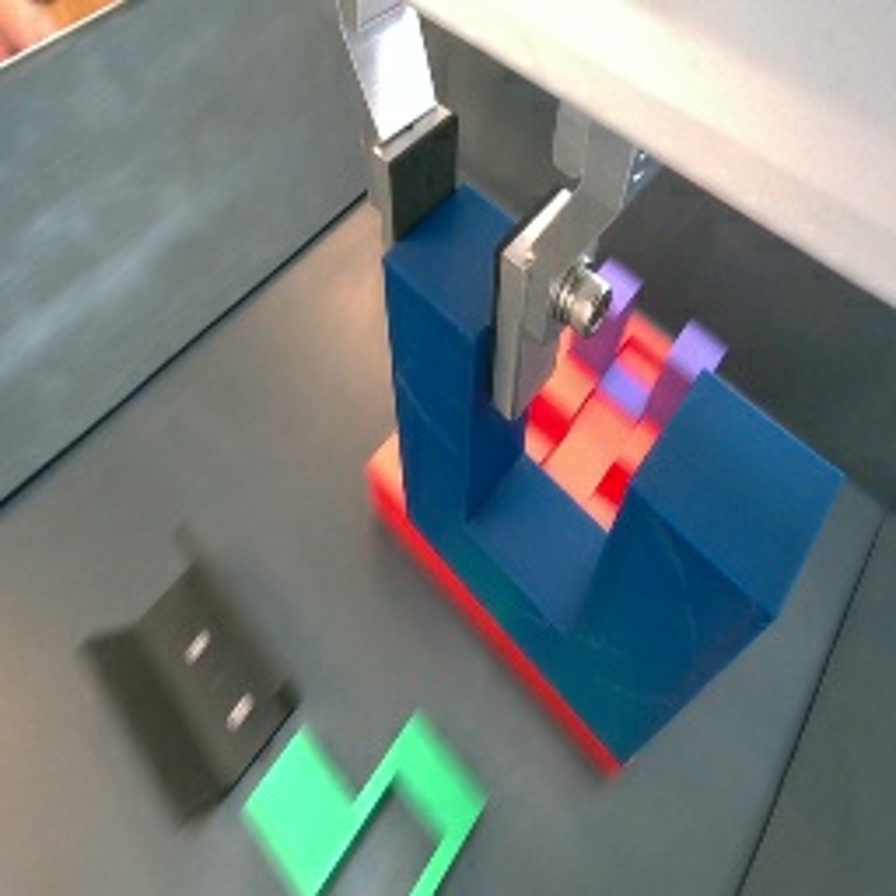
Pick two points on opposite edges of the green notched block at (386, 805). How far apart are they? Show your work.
Real span ~ 14.4 cm
Edge pixels: (246, 805), (481, 805)
Apparent span = 481 - 246 = 235 px
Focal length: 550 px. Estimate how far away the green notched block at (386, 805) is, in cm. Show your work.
Depth = focal length * real span / apparent span = 550 * 14.4 / 235 = 33.7 cm
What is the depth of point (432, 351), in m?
0.131
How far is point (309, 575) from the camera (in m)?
0.424
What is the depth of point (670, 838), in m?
0.355
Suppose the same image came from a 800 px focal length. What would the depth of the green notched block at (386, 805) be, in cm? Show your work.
Depth = focal length * real span / apparent span = 800 * 14.4 / 235 = 49.0 cm
